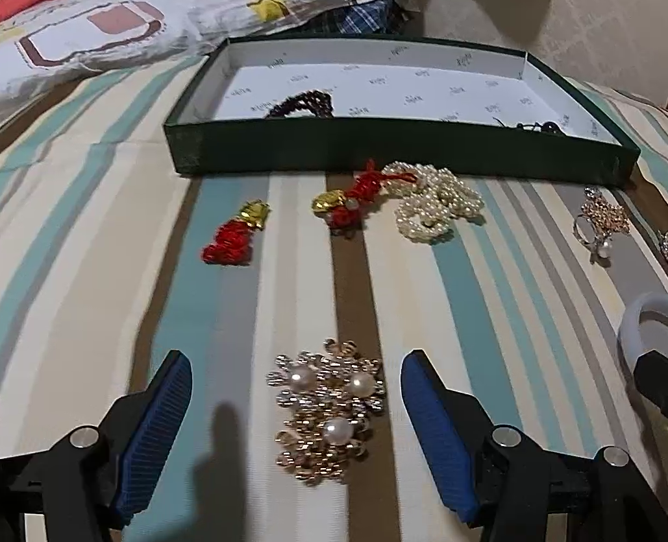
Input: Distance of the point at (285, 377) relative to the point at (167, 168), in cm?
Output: 17
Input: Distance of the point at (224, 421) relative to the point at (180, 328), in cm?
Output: 5
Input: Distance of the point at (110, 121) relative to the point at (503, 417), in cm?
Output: 35
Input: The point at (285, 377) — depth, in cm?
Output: 14
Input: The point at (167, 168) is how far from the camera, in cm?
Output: 24
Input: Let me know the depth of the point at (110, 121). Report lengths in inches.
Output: 11
